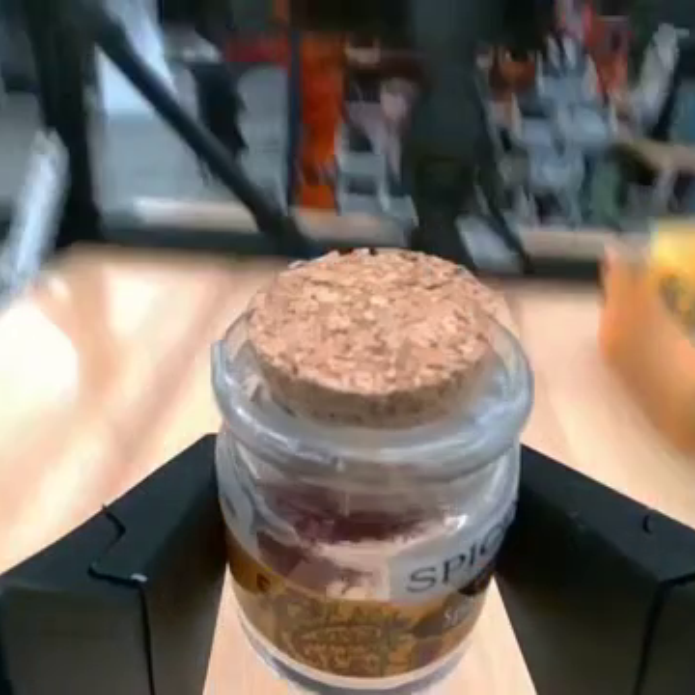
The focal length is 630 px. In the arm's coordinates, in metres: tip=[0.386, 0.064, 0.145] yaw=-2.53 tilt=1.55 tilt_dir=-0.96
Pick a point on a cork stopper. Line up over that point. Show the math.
Cork stopper: at (371, 319)
Going straight down, the gripper lands at: (351, 456)
Error right in the image ~ -0.001 m
Error up in the image ~ -0.021 m (as if seen from straight overhead; perspective puts the point's pixel above the landing spot)
Image right, in the arm's axes = (cos(yaw), sin(yaw)) = (cos(-2.53), sin(-2.53)) = (-0.819, -0.574)
Image up, in the arm's axes = (-sin(yaw), cos(yaw)) = (0.574, -0.819)
Move = error right * image right + error up * image up = -0.001 * (-0.819, -0.574) + (-0.021) * (0.574, -0.819) = (-0.011, 0.018) m
Goal = tip + move = (0.386, 0.064) + (-0.011, 0.018) = (0.375, 0.082) m
Length of the move = sqrt((-0.011)**2 + 0.018**2) = 0.021 m
Lined up before the move (within 0.02 m)? 0.021 >= 0.02, so no
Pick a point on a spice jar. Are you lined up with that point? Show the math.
Spice jar: at (371, 375)
Going straight down, the gripper lands at: (351, 456)
Error right in the image ~ -0.002 m
Error up in the image ~ -0.033 m (as if seen from straight overhead; perspective puts the point's pixel above the landing spot)
Image right, in the arm's axes = (cos(yaw), sin(yaw)) = (cos(-2.53), sin(-2.53)) = (-0.819, -0.574)
Image up, in the arm's axes = (-sin(yaw), cos(yaw)) = (0.574, -0.819)
Move = error right * image right + error up * image up = -0.002 * (-0.819, -0.574) + (-0.033) * (0.574, -0.819) = (-0.017, 0.028) m
Goal = tip + move = (0.386, 0.064) + (-0.017, 0.028) = (0.369, 0.092) m
Length of the move = sqrt((-0.017)**2 + 0.028**2) = 0.033 m
Lined up (within 0.02 m)? 0.033 >= 0.02, so no
